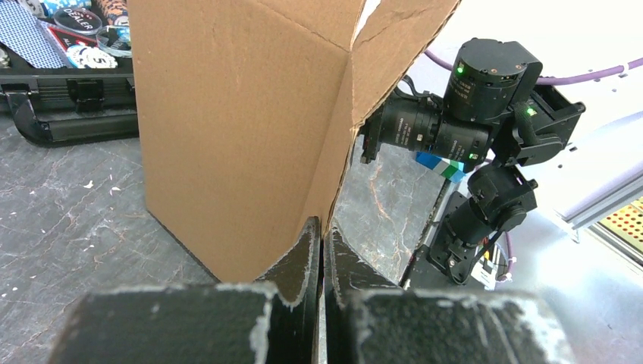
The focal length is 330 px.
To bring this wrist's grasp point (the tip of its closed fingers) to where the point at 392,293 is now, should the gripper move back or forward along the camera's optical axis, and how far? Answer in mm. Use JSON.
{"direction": "back", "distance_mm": 117}

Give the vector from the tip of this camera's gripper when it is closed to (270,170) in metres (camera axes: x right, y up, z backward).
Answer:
(-0.033, 0.027, -0.051)

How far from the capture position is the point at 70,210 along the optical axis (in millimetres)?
326

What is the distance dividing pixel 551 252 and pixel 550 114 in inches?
17.06

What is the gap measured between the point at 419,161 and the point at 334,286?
1.997 ft

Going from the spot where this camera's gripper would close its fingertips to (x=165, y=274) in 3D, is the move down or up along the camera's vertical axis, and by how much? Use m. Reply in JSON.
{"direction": "down", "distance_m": 0.072}

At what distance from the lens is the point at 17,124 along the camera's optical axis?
0.33 m

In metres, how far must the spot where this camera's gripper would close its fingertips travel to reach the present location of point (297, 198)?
0.05

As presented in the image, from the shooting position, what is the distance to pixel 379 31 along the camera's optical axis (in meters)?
0.13

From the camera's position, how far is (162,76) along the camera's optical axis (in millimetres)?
222

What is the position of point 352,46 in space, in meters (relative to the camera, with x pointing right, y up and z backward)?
(0.011, 0.056, -0.135)

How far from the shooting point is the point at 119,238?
328 millimetres

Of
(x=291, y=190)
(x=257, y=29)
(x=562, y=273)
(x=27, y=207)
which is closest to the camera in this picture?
(x=257, y=29)

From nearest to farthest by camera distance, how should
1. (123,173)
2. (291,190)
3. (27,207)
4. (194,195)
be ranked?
1. (291,190)
2. (194,195)
3. (27,207)
4. (123,173)

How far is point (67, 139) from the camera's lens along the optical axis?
36.2cm

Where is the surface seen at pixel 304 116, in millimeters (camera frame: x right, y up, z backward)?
(-11, 34, -166)

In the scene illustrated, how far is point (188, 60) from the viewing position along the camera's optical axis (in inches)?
7.83

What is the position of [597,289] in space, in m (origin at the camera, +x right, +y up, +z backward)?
(0.520, -0.203, -0.621)

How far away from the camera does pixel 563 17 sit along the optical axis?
57.7cm

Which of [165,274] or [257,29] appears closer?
[257,29]

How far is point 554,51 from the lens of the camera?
0.61 metres

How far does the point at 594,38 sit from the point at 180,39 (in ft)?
2.28

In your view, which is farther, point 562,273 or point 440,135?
point 562,273

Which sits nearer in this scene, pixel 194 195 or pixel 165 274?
pixel 194 195

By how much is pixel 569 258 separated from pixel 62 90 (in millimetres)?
874

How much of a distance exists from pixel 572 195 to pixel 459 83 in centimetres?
61.7

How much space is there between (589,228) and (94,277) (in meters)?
0.94
